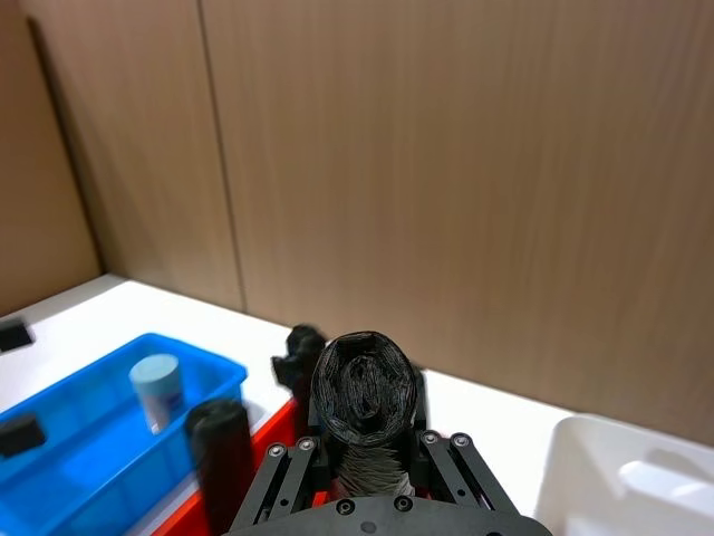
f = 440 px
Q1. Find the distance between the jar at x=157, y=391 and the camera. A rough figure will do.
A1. 0.47 metres

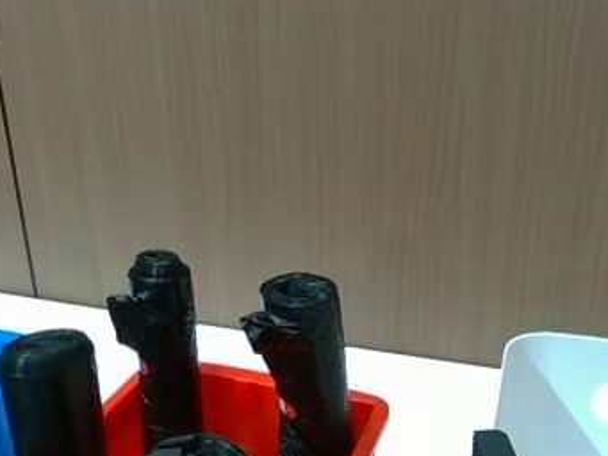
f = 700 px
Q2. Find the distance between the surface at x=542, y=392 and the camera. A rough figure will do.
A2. 0.45 metres

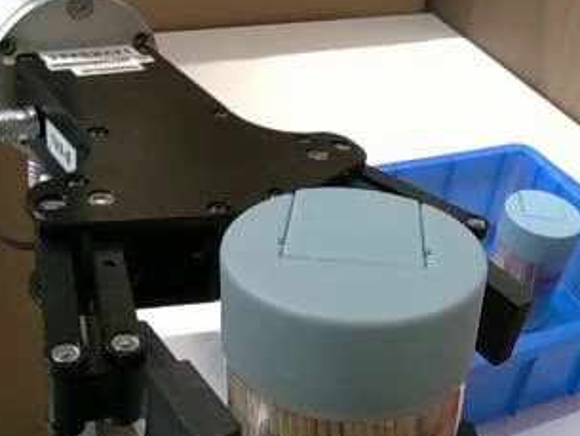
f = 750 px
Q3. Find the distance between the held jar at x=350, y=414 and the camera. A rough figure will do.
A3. 0.12 metres

